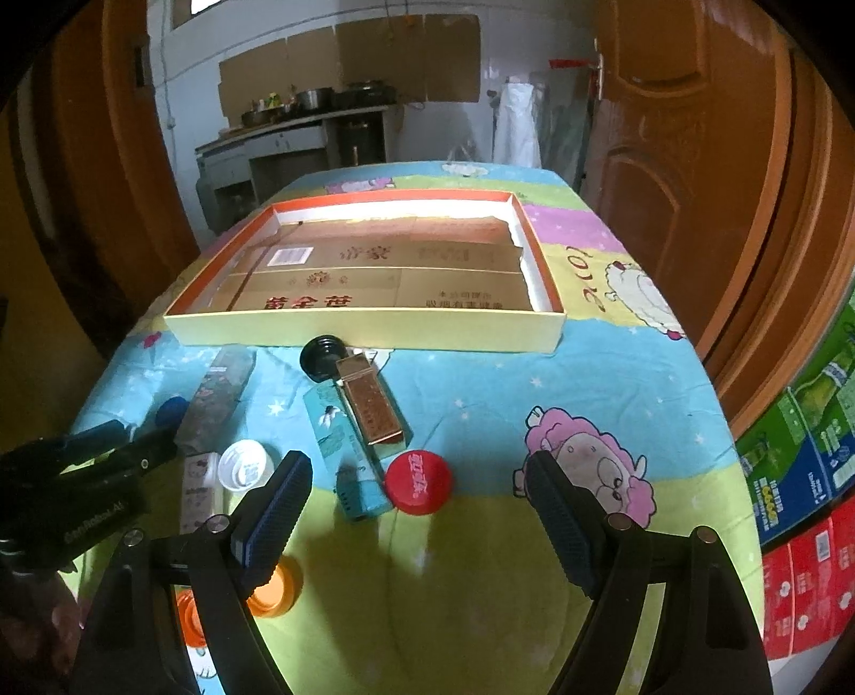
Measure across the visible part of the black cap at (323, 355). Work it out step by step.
Physical span ≈ 3.0 cm
Edges: (312, 379), (333, 336)
Span in the image = sqrt((333 - 312)^2 + (379 - 336)^2) = 48 px
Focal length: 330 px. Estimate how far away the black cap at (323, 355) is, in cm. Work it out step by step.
Depth = focal length * physical span / span in the image = 330 * 3.0 / 48 = 20.6 cm
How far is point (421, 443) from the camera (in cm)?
16.5
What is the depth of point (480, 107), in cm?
158.8
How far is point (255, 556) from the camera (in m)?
0.066
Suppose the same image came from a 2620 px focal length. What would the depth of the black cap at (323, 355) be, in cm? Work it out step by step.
Depth = focal length * physical span / span in the image = 2620 * 3.0 / 48 = 163.8 cm
